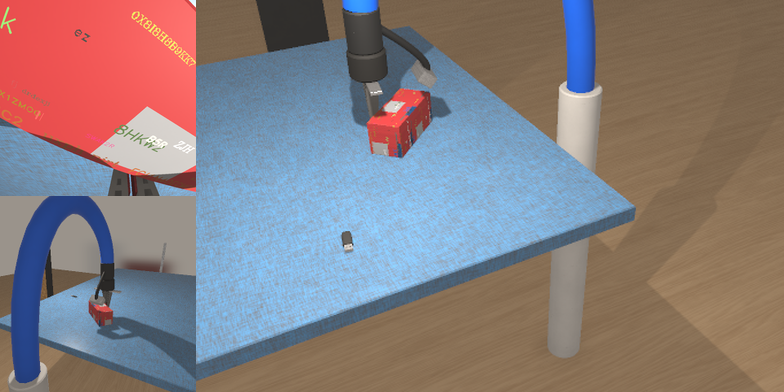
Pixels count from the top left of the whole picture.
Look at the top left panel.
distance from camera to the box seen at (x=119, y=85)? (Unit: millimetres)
43 mm
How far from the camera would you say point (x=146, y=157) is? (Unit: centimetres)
6.3 cm
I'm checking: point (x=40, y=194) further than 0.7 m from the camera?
no
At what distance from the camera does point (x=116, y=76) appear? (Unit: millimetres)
41 mm
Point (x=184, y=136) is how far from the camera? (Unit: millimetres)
54 mm
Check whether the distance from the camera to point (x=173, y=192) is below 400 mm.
yes
